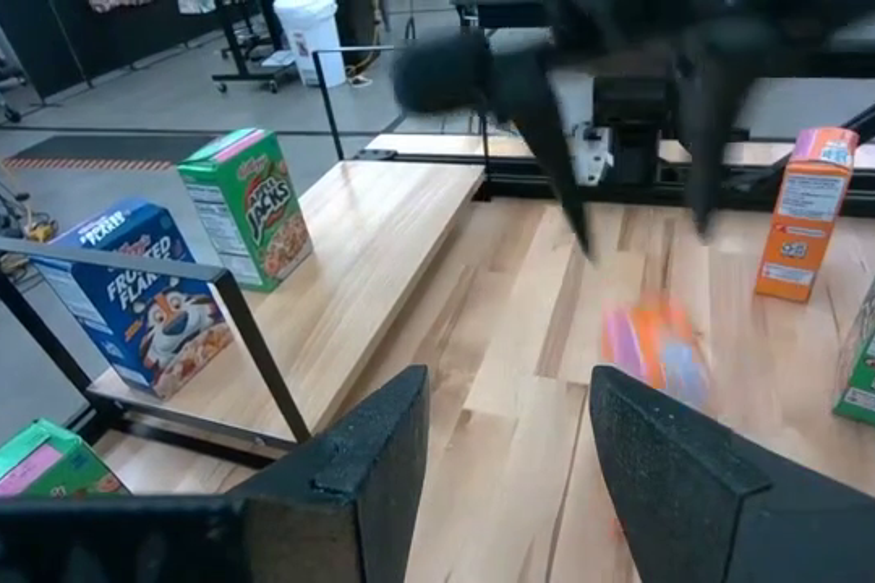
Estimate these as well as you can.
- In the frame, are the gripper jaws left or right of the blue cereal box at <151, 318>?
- Right
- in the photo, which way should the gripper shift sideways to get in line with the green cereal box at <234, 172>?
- Left
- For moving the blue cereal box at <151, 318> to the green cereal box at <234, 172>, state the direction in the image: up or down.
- Up
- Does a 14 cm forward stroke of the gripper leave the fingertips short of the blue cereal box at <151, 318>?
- Yes
